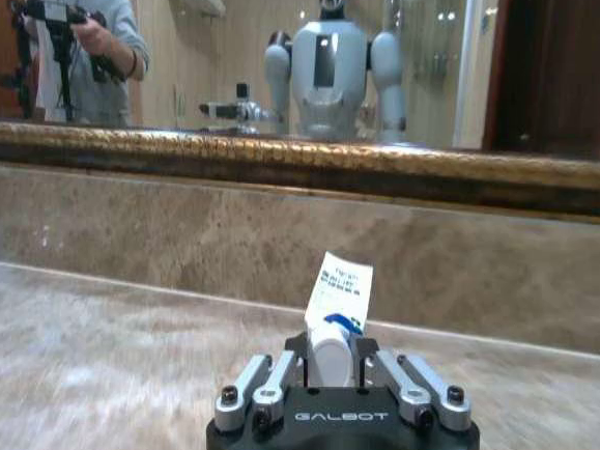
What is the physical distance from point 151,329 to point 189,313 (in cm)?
5.1

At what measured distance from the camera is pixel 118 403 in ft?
0.99

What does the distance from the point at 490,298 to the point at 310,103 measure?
0.84 meters

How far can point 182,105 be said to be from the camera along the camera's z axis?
2.10 metres

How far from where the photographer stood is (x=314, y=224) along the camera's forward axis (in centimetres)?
45.5

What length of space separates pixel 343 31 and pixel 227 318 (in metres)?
0.90

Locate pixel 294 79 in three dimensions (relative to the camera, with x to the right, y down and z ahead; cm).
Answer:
(-1.7, -37.4, 117.4)

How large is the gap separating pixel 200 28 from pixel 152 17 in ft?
1.42

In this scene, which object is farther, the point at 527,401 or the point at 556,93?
the point at 556,93

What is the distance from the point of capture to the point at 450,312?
1.404ft

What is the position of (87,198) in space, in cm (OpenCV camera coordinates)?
(-32.3, -3.0, 52.6)

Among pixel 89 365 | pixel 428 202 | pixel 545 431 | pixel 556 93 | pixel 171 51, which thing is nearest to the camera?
pixel 545 431

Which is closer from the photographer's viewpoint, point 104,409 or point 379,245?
point 104,409

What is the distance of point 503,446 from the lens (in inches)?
10.71

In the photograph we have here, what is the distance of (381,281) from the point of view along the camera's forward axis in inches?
17.44

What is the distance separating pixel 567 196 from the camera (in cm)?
37.9

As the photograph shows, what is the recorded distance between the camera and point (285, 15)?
90.80 inches
